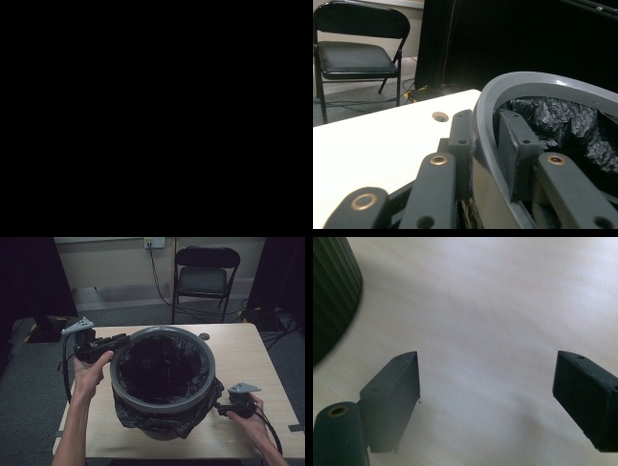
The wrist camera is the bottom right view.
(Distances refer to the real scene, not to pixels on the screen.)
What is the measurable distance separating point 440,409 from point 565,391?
0.231 feet

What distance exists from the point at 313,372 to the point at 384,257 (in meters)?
0.120

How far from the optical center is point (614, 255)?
200 mm

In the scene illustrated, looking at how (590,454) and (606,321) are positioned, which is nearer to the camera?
(590,454)

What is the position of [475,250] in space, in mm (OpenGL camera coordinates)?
(10, 98, -201)

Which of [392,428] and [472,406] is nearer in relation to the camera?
[392,428]

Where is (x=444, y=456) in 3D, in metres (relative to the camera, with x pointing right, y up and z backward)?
(-0.012, -0.057, -0.112)

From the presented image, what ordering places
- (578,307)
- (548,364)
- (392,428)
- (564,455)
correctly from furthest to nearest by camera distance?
(578,307), (548,364), (564,455), (392,428)

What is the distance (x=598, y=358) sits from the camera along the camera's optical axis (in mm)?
143

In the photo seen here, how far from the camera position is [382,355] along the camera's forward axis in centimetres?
14.3

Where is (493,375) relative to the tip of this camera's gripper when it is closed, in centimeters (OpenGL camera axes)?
(0.8, -0.9, -2.4)

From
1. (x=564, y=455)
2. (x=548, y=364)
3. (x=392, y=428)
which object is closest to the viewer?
(x=392, y=428)

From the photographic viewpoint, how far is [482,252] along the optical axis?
199 millimetres

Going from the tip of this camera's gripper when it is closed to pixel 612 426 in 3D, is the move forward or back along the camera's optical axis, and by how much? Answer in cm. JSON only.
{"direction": "back", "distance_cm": 4.5}

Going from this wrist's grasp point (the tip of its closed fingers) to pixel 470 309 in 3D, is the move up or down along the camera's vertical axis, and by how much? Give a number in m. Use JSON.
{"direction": "up", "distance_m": 0.039}

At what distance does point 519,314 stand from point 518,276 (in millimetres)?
44

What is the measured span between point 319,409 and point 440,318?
98 mm

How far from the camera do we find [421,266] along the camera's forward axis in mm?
189

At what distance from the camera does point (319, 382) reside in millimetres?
133

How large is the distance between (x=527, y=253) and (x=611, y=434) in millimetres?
181

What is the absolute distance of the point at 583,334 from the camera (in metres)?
0.153

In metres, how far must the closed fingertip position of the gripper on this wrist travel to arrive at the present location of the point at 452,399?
0.034

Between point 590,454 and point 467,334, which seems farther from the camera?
point 467,334

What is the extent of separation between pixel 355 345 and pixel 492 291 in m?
0.114

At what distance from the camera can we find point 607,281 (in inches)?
7.15

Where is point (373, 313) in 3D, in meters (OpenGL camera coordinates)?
(-0.071, 0.029, -0.161)

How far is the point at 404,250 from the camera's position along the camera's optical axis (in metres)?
0.200
